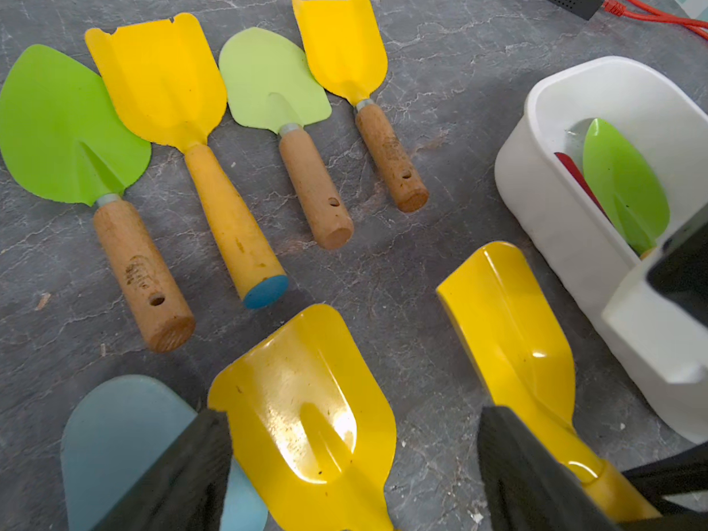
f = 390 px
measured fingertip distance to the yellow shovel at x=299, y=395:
10.1 cm.
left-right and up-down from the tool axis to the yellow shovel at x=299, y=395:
Left: 2.4 cm, down: 7.1 cm.
